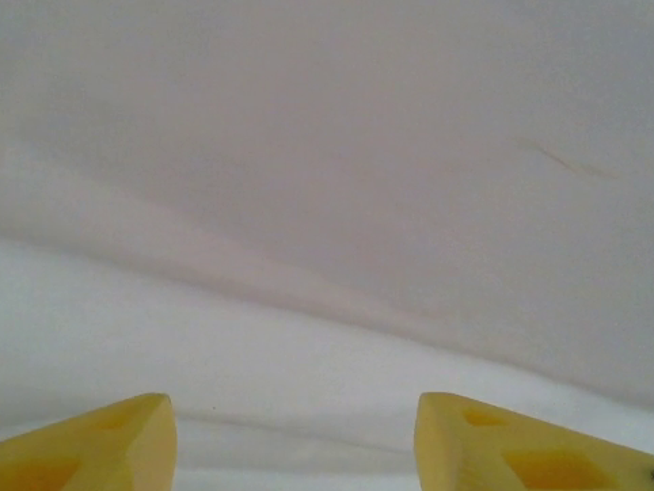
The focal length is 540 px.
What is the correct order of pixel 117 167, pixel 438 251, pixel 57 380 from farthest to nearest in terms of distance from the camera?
pixel 438 251 → pixel 117 167 → pixel 57 380

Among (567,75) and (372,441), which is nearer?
(372,441)

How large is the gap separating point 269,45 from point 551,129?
16.6 centimetres

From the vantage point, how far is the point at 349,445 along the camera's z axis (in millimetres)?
225

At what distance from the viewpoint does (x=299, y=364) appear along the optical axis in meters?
0.222

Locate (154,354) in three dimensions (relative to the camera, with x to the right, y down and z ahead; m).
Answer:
(-0.066, 0.042, 0.200)

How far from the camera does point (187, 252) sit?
0.694ft

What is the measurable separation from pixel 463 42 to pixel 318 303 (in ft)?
0.542

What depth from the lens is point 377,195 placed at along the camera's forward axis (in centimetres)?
25.1

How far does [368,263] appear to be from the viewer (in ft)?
0.798

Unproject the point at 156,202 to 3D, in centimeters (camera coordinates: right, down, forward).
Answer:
(-6.9, -1.7, 21.0)

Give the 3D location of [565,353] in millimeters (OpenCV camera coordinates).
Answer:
(119, 54, 279)

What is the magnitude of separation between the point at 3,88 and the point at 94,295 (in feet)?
0.286

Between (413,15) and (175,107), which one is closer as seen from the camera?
(175,107)

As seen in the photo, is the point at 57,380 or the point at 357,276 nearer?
the point at 57,380

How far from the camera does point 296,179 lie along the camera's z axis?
0.236 m

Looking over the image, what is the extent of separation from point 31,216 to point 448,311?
18.4 centimetres

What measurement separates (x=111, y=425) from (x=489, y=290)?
21.9cm

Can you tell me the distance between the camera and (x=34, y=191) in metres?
0.192

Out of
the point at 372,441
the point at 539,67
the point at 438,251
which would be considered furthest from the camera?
the point at 539,67

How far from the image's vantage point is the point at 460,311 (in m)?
0.258

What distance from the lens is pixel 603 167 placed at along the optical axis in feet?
1.029

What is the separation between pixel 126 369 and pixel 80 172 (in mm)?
78
